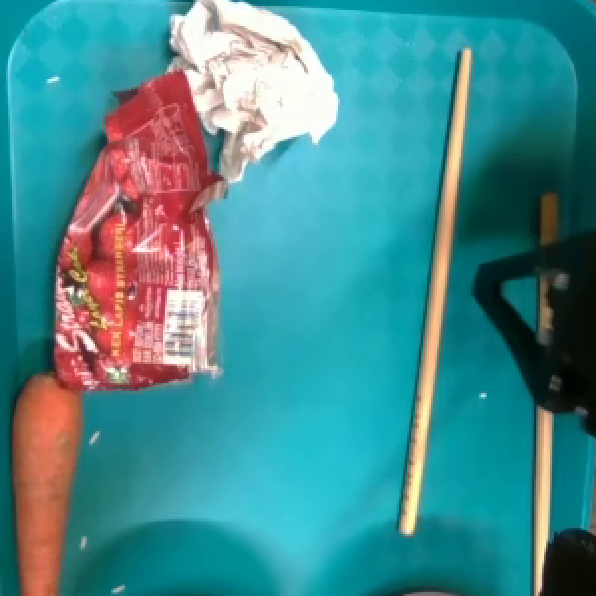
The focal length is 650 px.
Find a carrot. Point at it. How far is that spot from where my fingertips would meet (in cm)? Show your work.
Where the fingertips would meet: at (232, 554), depth ≈ 9.5 cm
Carrot: at (48, 406), depth ≈ 27.7 cm
Ahead = object depth - fingertip depth = 27.7 - 9.5 = 18.2 cm
Right of the fingertips ≈ -8.1 cm
Down from the fingertips ≈ 0.1 cm
Straight-line distance = √(ahead² + right² + down²) = √(18.2² + (-8.1)² + 0.1²) = 19.9 cm
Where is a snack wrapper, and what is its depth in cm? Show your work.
Position in the image: (138, 273)
Opposite edges: (133, 388), (143, 84)
Size in the image = √((143 - 133)² + (388 - 84)²) = 304 px
Actual size ≈ 12.7 cm
Depth = focal length × actual size / size in the image = 650 × 12.7 / 304 = 27.2 cm
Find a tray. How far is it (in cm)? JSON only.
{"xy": [243, 465], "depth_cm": 32.1}
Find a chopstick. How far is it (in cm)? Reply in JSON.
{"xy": [424, 402], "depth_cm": 32.8}
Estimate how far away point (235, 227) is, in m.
0.304
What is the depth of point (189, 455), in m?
0.316
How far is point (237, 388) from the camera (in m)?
0.315
